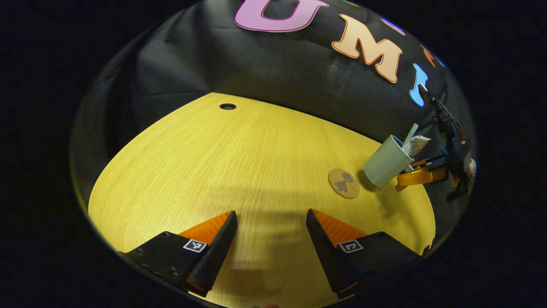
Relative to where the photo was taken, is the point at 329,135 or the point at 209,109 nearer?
the point at 209,109

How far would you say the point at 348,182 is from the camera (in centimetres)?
26.8

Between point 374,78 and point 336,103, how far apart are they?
229 mm

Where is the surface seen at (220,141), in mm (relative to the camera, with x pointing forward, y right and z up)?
(267, -110, 36)

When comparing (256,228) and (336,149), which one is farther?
(336,149)

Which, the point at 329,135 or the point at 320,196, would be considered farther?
the point at 329,135

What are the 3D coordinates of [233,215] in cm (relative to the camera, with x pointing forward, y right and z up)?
(13.3, -4.4, -7.3)

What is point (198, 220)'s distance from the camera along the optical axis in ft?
0.453

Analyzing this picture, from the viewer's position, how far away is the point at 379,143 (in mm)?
564

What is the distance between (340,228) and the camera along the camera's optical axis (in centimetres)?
9.9

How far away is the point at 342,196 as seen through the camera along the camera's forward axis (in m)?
0.235

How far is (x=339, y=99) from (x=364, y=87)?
0.441ft

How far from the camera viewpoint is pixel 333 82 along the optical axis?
0.405 metres

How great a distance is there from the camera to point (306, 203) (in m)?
0.206

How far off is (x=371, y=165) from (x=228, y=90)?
0.568 m

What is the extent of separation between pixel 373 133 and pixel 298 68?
48.7 centimetres

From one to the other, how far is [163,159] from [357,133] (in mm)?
714

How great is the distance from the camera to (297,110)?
0.527m

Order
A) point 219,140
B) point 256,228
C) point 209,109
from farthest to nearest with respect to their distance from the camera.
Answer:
point 209,109
point 219,140
point 256,228

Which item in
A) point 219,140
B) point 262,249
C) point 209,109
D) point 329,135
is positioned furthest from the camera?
point 329,135

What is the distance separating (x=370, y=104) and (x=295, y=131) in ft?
1.285

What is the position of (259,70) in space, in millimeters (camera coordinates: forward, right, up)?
(406, -53, 359)

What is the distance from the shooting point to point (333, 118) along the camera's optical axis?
1.723 feet
